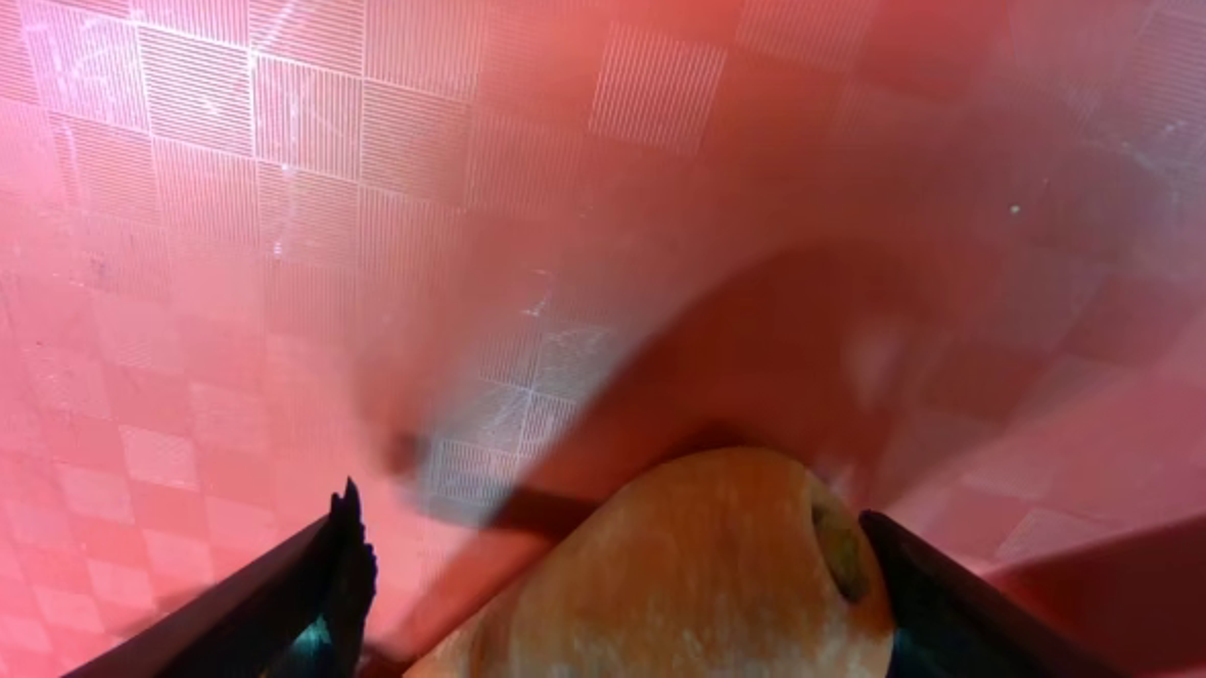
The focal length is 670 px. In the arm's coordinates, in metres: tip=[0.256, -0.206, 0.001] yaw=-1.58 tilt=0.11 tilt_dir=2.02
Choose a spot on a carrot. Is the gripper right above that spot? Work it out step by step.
Carrot: pixel (669, 576)
Going straight down, the gripper lands at: (610, 500)
Offset right in the picture ~ 0.009 m
Offset up in the picture ~ 0.014 m (as if seen from straight overhead; perspective puts the point's pixel below the landing spot)
Picture right, in the arm's axes = (cos(yaw), sin(yaw)) = (cos(-1.58), sin(-1.58)) = (-0.009, -1.000)
Picture up, in the arm's axes = (-sin(yaw), cos(yaw)) = (1.000, -0.009)
Move = offset right * picture right + offset up * picture up = 0.009 * (-0.009, -1.000) + 0.014 * (1.000, -0.009) = (0.014, -0.009) m
New position = tip + move = (0.256, -0.206) + (0.014, -0.009) = (0.270, -0.215) m
Length of the move = sqrt(0.014**2 + (-0.009)**2) = 0.017 m
Lined up (within 0.02 m)? 0.017 < 0.02, so yes
